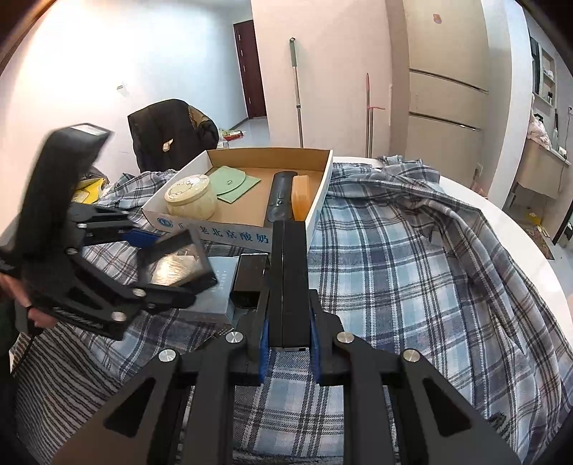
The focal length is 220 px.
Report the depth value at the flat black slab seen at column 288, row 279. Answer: 10.9 cm, roughly.
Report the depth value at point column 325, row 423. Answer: 11.1 cm, roughly.
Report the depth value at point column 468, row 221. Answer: 18.1 cm, roughly.
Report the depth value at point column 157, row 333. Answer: 17.2 cm, roughly.
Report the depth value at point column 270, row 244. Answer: 22.6 cm, roughly.
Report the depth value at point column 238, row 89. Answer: 343.3 cm, roughly.
